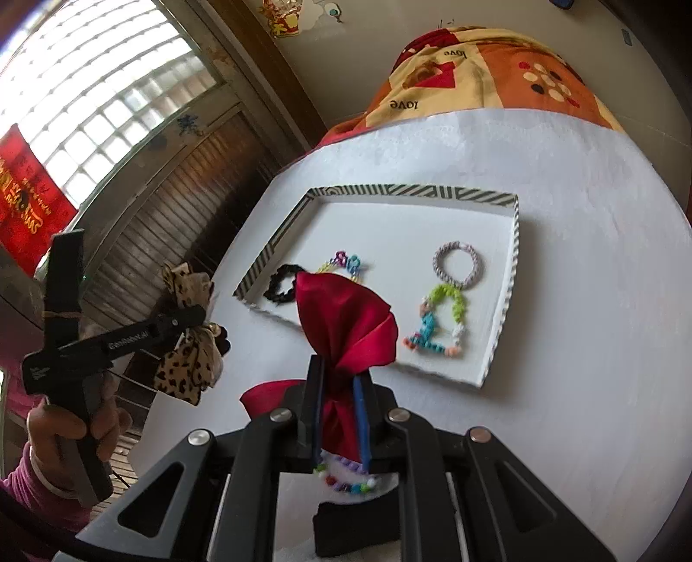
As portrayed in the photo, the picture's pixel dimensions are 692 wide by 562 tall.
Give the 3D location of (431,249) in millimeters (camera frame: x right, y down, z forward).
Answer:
(116, -55, 298)

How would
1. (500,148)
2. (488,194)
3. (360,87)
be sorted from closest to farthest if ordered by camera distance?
(488,194)
(500,148)
(360,87)

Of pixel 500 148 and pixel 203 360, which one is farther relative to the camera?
pixel 500 148

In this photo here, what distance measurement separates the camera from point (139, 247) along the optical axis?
0.431 metres

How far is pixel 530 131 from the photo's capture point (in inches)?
10.16

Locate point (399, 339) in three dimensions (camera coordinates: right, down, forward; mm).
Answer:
(66, 43, 257)

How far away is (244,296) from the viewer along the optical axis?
373 millimetres

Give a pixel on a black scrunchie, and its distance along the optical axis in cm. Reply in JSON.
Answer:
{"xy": [281, 288], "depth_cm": 37.4}

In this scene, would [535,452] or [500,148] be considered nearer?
[535,452]

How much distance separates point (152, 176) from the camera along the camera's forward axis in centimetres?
41.9

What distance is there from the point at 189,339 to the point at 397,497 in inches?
8.30

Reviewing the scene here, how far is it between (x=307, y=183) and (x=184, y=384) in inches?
16.62

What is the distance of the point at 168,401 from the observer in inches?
14.02

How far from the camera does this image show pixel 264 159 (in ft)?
2.187

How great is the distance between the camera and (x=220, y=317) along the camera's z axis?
1.326 ft

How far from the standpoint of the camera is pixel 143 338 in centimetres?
14.6

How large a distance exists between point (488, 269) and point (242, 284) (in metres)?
0.321

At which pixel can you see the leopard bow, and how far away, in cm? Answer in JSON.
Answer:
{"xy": [190, 363], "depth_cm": 18.4}

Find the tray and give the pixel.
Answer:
(506,311)

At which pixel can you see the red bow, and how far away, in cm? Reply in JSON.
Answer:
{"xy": [346, 320], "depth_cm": 11.6}

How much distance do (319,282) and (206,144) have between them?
0.609 meters
